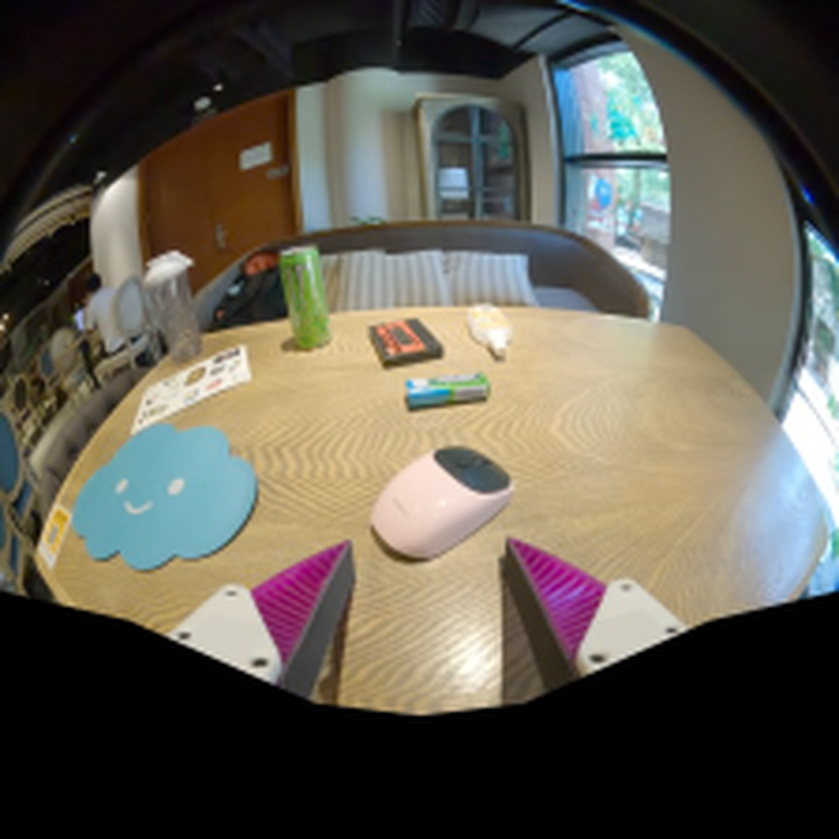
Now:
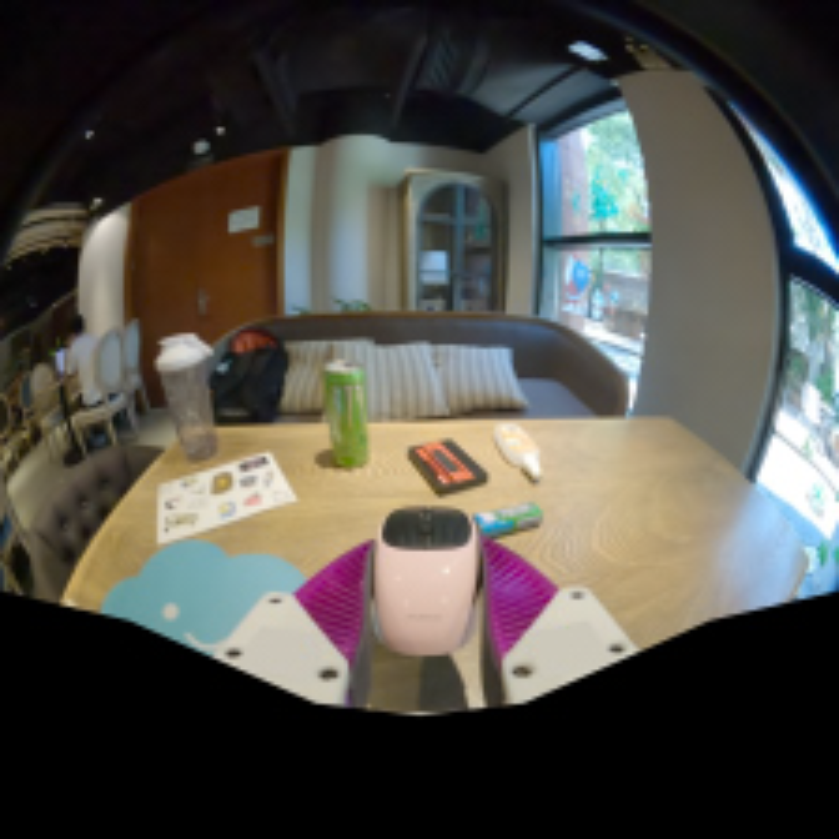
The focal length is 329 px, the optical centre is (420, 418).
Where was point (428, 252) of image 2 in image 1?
[446, 170]
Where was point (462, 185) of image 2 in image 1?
[476, 106]
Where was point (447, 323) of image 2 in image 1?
[459, 231]
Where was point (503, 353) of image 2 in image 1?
[517, 260]
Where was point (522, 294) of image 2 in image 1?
[546, 208]
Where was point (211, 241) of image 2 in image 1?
[224, 180]
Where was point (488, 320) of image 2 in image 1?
[502, 228]
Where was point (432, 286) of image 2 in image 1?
[453, 201]
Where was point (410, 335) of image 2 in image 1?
[420, 243]
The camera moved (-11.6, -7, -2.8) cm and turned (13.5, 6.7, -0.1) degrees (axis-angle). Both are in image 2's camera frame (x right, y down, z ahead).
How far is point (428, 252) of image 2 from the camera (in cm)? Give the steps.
Same point in image 1: (446, 170)
Lens distortion: too large to triangulate
Depth by eye ≈ 236.5 cm
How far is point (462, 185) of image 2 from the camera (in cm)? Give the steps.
Same point in image 1: (476, 106)
Lens distortion: too large to triangulate
Depth by eye ≈ 217.6 cm
